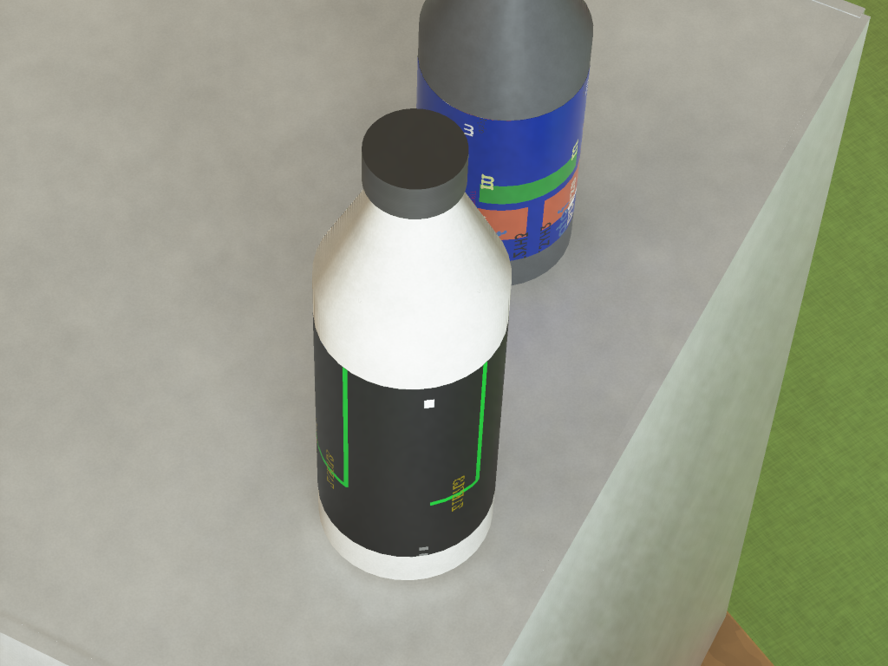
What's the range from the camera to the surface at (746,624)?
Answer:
237.3 cm
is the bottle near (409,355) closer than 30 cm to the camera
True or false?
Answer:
false
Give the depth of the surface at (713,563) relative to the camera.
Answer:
119.4 cm
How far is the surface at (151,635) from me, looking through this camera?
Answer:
78.3 cm
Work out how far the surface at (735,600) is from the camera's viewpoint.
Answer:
238.9 cm
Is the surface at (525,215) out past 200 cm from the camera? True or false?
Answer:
false
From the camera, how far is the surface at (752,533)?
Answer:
243.6 cm
